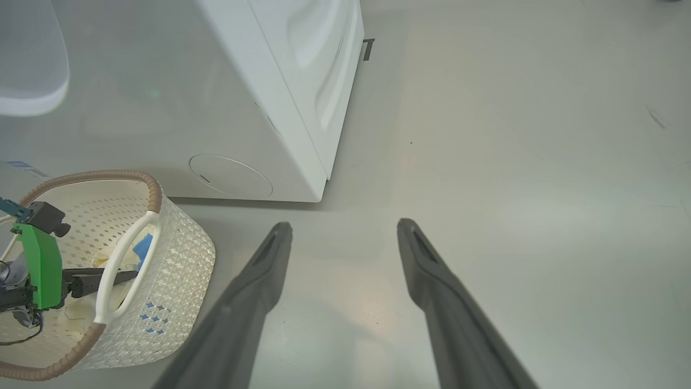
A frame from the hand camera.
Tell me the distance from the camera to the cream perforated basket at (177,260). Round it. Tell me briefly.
It's roughly 12 in from the lens.
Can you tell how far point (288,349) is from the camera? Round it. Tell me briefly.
I'd say 12 in.
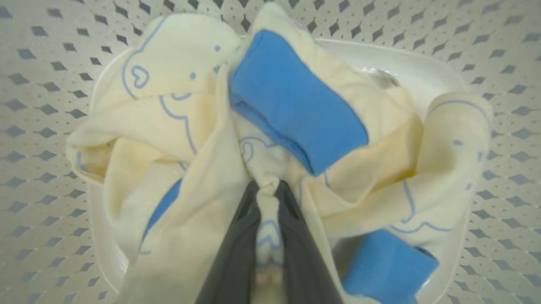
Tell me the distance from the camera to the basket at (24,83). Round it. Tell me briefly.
It's roughly 4 in from the lens.
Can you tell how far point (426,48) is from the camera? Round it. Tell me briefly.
I'd say 5 in.
